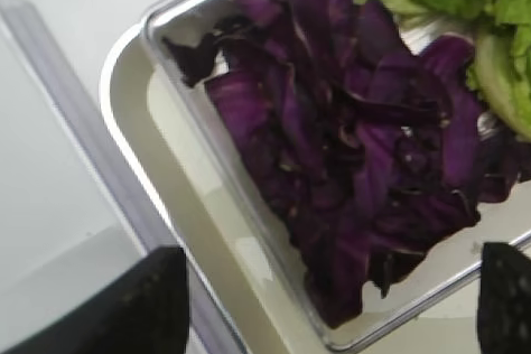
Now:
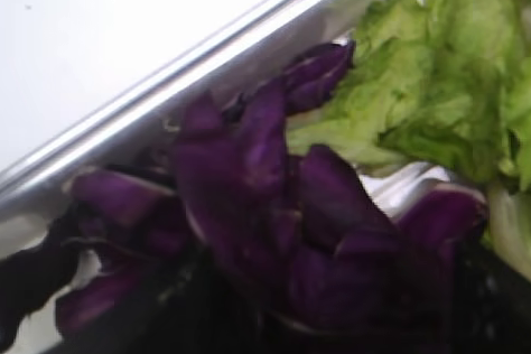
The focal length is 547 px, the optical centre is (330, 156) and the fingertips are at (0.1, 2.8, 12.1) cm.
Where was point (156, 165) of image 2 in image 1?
out of view
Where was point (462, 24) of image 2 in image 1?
out of view
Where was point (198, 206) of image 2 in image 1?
[302, 21]
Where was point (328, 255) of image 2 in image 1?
[372, 70]
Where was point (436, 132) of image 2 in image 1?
out of view
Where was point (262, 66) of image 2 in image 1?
out of view
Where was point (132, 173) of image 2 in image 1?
out of view
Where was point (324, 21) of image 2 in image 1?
out of view
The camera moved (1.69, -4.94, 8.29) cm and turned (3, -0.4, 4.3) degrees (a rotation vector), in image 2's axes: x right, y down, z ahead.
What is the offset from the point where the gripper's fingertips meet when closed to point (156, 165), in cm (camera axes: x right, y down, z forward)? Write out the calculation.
In image 1: out of view, so can't triangulate
Depth ≈ 12.3 cm
Right of the camera = (x - centre x) · depth / focal length = (156 - 330) · 12.3 / 547 = -3.9 cm
Down from the camera = (y - centre y) · depth / focal length = (165 - 156) · 12.3 / 547 = 0.2 cm
From the fingertips = (right, down, depth) - fingertips = (-3.9, 0.2, 12.3) - (0.1, 2.8, 12.1) = (-4.0, -2.6, 0.2) cm
Between the fingers? no
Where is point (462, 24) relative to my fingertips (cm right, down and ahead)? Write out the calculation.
In image 1: out of view, so can't triangulate
Depth ≈ 12.9 cm
Right of the camera = (x - centre x) · depth / focal length = (462 - 330) · 12.9 / 547 = 3.1 cm
Down from the camera = (y - centre y) · depth / focal length = (24 - 156) · 12.9 / 547 = -3.1 cm
From the fingertips = (right, down, depth) - fingertips = (3.1, -3.1, 12.9) - (0.1, 2.8, 12.1) = (3.0, -5.9, 0.8) cm
Between the fingers? no
